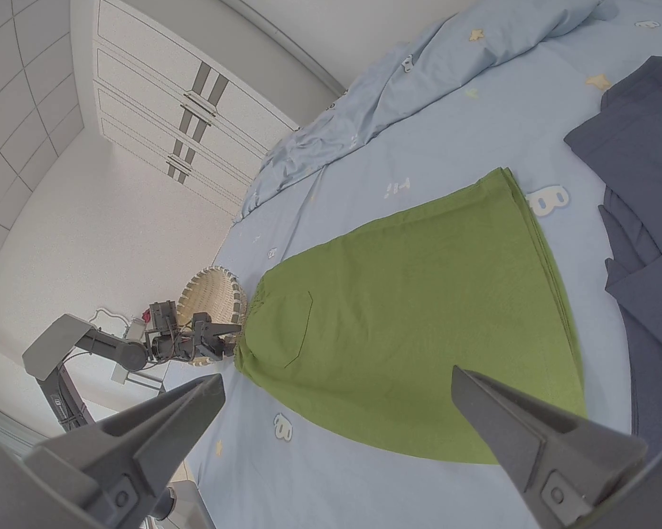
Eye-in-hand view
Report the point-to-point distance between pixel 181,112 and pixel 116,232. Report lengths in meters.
1.92
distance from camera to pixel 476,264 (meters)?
0.23
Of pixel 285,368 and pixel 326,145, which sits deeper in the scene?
pixel 326,145
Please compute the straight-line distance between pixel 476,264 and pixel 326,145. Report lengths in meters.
0.59
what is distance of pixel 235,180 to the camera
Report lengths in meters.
1.88
